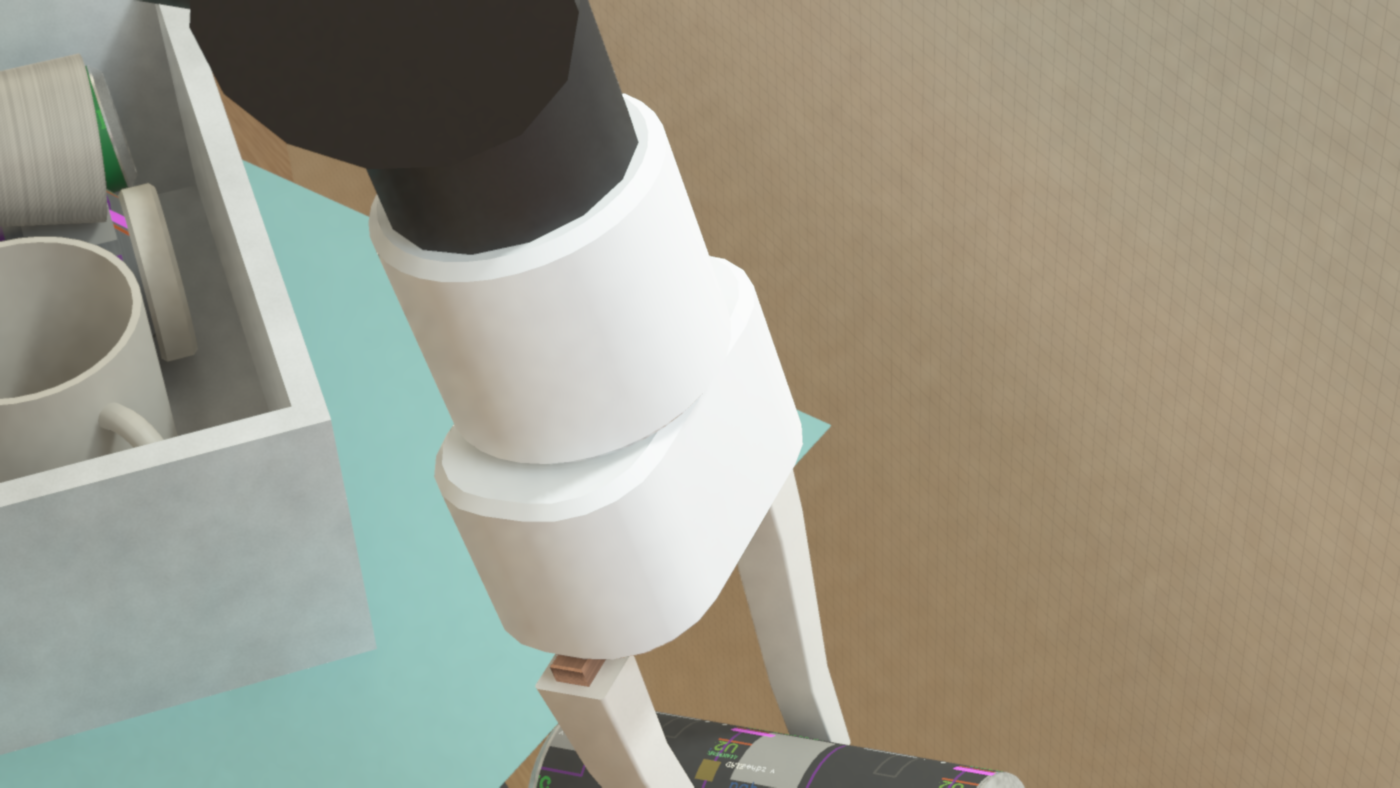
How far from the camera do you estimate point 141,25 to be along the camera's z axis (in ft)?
3.784

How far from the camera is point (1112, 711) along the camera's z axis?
1306mm

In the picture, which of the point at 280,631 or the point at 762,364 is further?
the point at 280,631

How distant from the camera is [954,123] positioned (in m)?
1.204

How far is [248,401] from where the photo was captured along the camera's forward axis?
1.116m

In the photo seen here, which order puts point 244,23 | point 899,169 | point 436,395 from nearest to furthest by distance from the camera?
point 244,23 → point 436,395 → point 899,169

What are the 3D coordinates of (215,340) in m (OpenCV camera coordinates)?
(-0.201, -0.022, 1.143)

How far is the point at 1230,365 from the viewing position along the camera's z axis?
1.087 meters

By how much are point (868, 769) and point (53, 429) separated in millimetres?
381

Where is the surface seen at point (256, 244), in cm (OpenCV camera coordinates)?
(-16.2, -5.5, 100.6)

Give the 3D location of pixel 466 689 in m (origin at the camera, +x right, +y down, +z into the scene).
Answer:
(-0.085, 0.108, 1.006)

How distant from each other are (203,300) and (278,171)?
1.496 metres

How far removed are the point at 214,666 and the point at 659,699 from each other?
942 millimetres

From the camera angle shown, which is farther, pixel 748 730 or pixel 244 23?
pixel 748 730

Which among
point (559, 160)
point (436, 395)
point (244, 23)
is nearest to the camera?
point (244, 23)

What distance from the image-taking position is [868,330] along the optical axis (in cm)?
137.0

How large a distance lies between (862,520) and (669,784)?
0.809 meters

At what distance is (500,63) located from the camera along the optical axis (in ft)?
1.766

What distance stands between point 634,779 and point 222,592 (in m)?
0.350

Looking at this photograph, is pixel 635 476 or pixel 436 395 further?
pixel 436 395

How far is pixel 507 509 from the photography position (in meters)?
0.613

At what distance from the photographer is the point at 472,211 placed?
57.6 centimetres

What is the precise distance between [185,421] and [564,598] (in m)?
0.517
